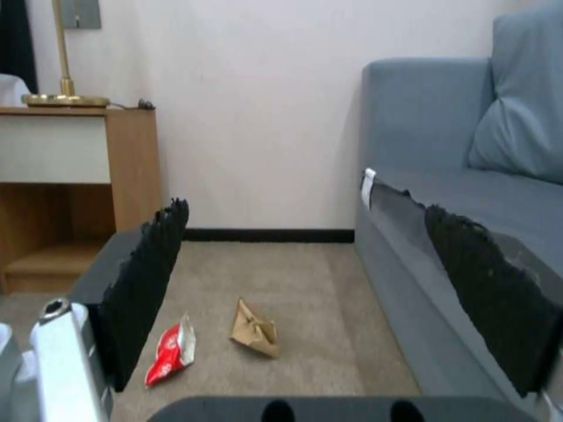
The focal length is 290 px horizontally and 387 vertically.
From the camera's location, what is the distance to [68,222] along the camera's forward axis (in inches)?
46.33

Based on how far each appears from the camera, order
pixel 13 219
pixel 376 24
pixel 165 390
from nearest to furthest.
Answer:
pixel 165 390 → pixel 13 219 → pixel 376 24

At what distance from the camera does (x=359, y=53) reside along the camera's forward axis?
1.167 m

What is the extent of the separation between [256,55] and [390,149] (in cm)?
60.6

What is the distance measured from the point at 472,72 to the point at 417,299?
741 mm

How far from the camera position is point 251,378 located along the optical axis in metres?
0.655

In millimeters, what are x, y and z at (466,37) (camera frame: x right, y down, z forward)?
(738, -526, 1144)

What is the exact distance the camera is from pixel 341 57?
1172 millimetres

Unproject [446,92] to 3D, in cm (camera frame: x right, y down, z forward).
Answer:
(58.0, -31.7, 100.9)

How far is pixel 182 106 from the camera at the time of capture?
121.7 cm

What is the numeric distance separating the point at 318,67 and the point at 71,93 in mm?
895

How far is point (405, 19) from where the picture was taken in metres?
1.138

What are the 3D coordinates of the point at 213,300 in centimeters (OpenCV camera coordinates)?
(-22.3, 21.5, 92.3)

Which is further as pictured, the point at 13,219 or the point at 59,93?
the point at 59,93

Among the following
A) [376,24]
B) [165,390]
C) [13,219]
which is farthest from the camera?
[376,24]

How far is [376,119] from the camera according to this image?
3.423ft

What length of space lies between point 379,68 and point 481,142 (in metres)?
0.392

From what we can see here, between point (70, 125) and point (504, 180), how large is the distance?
1.227 meters

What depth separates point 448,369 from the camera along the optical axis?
19.41 inches

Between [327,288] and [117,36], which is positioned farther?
[117,36]

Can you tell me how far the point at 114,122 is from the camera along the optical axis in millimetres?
855

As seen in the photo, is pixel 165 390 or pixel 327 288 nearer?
pixel 165 390

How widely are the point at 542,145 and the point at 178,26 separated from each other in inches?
50.20
